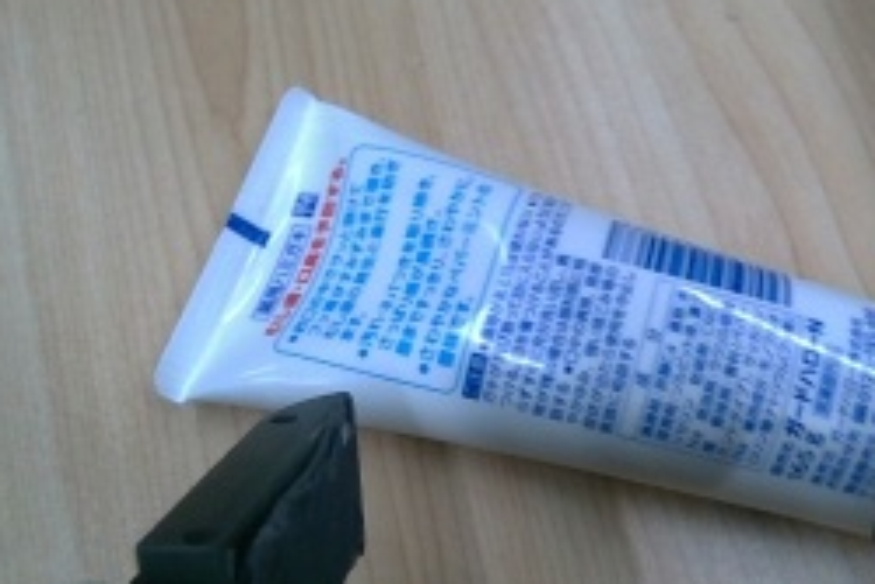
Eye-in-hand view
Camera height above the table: 14 centimeters
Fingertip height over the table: 3 centimeters
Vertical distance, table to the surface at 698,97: 0 centimeters
